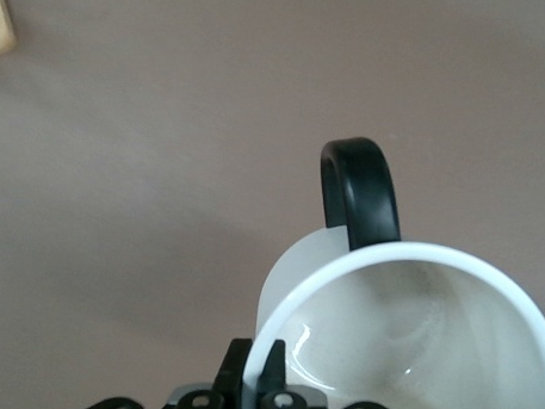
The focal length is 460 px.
Is the cup at (423, 371) or is the spot at (290, 123) the farther one from the camera? Answer: spot at (290, 123)
Which is further off, the spot at (234, 286) or the spot at (534, 406)? Answer: spot at (234, 286)
how far away is the spot at (543, 137) from the camera in this shot
In meters, please. Digits only. Answer: 0.402
what is distance of the spot at (197, 301) to the camera
In meters, please. Digits only. Answer: 0.414
How much is the distance from the cup at (423, 371) to the spot at (543, 137), in meters? Digits only. Answer: 0.309
